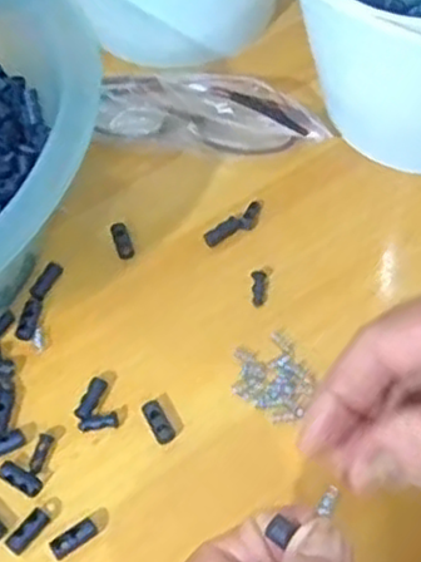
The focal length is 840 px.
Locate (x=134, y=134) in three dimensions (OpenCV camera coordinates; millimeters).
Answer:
(-39, -76, 439)

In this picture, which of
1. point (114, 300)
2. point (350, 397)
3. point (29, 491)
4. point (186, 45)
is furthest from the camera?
point (186, 45)

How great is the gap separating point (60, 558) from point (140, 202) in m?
0.174

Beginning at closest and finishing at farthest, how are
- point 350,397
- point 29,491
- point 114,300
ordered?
1. point 350,397
2. point 29,491
3. point 114,300

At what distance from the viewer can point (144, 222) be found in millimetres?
418

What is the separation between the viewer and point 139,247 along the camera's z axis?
41.2 cm

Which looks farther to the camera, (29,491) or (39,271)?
(39,271)

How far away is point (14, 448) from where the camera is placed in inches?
14.19

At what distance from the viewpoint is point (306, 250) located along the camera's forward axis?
1.314 feet

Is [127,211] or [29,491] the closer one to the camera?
[29,491]

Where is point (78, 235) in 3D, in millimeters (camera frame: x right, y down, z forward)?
(-64, -23, 417)

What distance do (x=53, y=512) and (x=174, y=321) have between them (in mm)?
97

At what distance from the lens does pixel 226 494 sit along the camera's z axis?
13.51 inches

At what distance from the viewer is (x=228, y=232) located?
408 mm

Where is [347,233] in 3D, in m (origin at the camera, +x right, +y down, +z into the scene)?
(0.066, -0.023, 0.403)

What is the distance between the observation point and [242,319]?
15.11 inches

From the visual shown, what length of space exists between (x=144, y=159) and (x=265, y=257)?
0.090 m

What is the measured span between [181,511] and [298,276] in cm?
11.9

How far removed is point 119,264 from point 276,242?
76 mm

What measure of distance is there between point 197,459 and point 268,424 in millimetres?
33

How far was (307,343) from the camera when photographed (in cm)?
37.4

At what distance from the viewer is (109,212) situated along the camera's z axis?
0.423 metres
